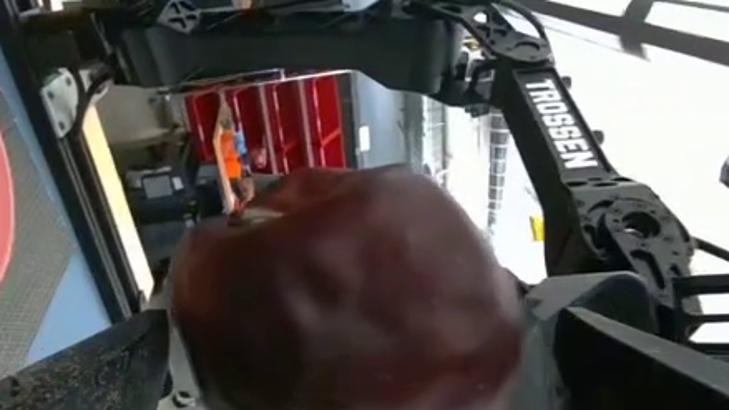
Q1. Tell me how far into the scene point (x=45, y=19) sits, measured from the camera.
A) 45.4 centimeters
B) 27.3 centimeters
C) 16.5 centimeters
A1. A

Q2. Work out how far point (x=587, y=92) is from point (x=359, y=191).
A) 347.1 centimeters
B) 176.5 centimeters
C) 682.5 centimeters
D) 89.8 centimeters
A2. A

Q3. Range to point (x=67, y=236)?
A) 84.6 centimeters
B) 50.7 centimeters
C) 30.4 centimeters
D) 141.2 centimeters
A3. B

